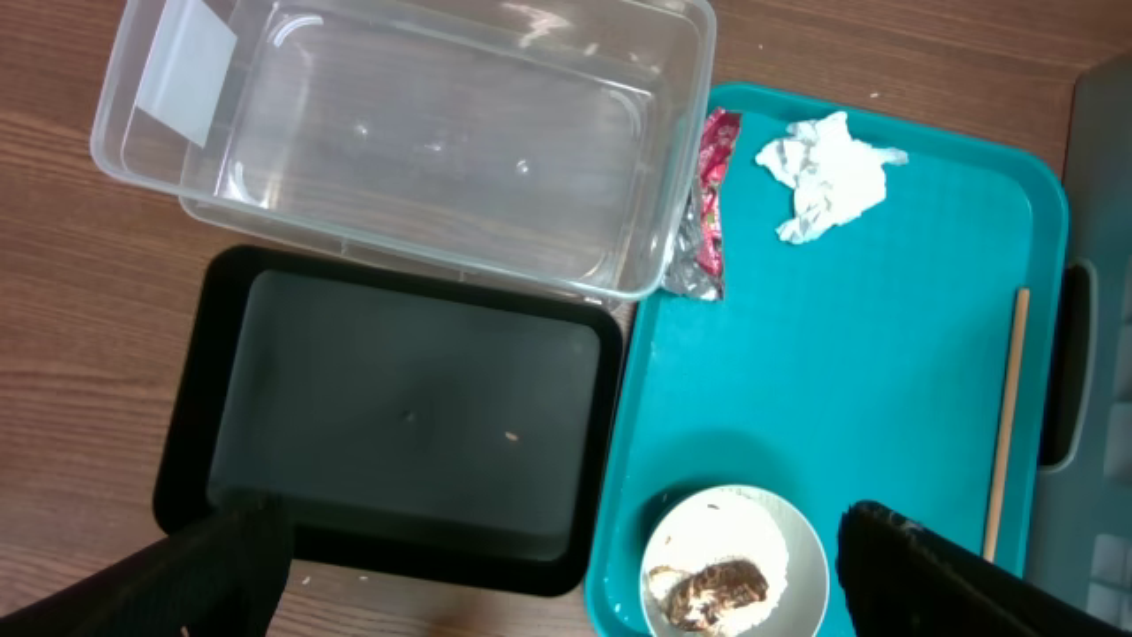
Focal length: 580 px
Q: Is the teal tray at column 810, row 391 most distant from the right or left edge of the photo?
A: left
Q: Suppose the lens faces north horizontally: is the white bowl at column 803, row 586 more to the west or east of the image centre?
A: east
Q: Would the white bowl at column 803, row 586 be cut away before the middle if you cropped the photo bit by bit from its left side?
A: no
